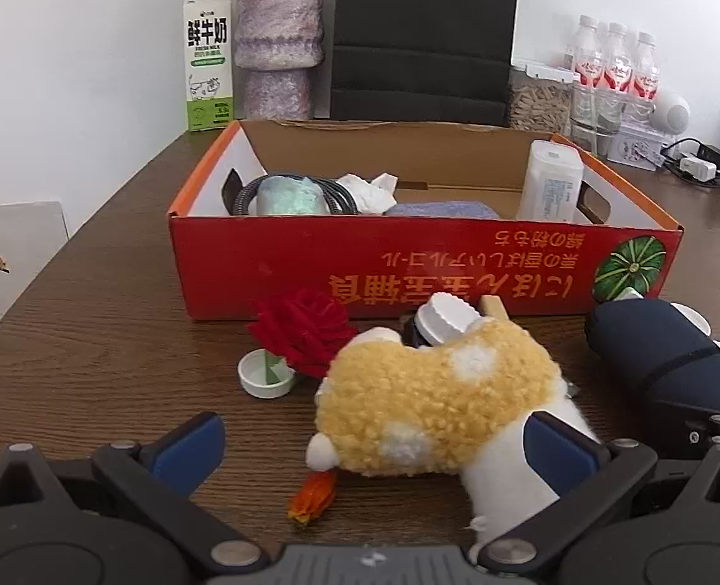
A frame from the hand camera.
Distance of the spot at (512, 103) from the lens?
630 mm.
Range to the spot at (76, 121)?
734 mm.
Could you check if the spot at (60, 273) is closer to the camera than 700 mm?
Yes.
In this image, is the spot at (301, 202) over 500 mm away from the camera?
No.
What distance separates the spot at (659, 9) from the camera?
601 mm.
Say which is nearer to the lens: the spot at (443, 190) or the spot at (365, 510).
The spot at (365, 510).
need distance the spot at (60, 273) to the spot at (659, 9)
956 mm.
